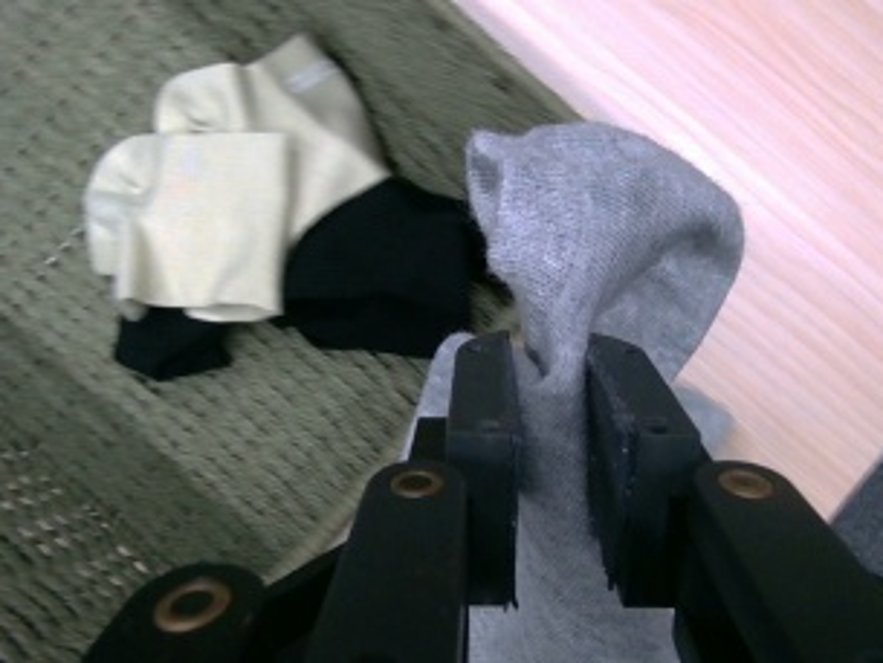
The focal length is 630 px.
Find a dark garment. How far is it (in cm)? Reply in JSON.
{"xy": [383, 267], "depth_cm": 25.7}
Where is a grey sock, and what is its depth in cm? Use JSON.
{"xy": [609, 224], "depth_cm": 8.7}
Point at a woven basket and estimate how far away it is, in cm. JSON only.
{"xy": [76, 476], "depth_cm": 30.8}
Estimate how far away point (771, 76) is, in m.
0.311
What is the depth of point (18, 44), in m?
0.304
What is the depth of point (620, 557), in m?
0.076
